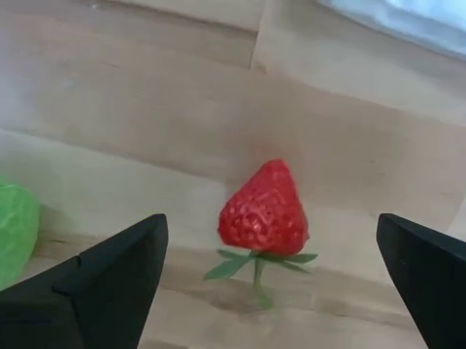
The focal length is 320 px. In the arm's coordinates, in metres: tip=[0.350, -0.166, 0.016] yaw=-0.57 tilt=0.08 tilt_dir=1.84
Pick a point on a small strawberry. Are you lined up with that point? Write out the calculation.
Small strawberry: at (263, 218)
Going straight down, the gripper lands at: (282, 227)
Error right in the image ≈ -0.007 m
Error up in the image ≈ 0.006 m
Image right, in the arm's axes = (cos(yaw), sin(yaw)) = (cos(-0.57), sin(-0.57)) = (0.842, -0.540)
Image up, in the arm's axes = (-sin(yaw), cos(yaw)) = (0.540, 0.842)
Move = error right × image right + error up × image up = -0.007 × (0.842, -0.540) + 0.006 × (0.540, 0.842) = (-0.003, 0.009) m
Target = tip + move = (0.350, -0.166) + (-0.003, 0.009) = (0.347, -0.157) m
Distance to move = √((-0.003)² + 0.009²) = 0.009 m
Lined up (within 0.02 m)? 0.009 < 0.02, so yes
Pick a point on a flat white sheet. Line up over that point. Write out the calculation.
Flat white sheet: at (448, 28)
Going straight down, the gripper lands at: (282, 227)
Error right in the image ≈ 0.052 m
Error up in the image ≈ 0.065 m
Image right, in the arm's axes = (cos(yaw), sin(yaw)) = (cos(-0.57), sin(-0.57)) = (0.842, -0.540)
Image up, in the arm's axes = (-sin(yaw), cos(yaw)) = (0.540, 0.842)
Move = error right × image right + error up × image up = 0.052 × (0.842, -0.540) + 0.065 × (0.540, 0.842) = (0.079, 0.027) m
Target = tip + move = (0.350, -0.166) + (0.079, 0.027) = (0.429, -0.139) m
Distance to move = √(0.079² + 0.027²) = 0.083 m
Lined up to begin with (within 0.02 m)? 0.083 ≥ 0.02, so no
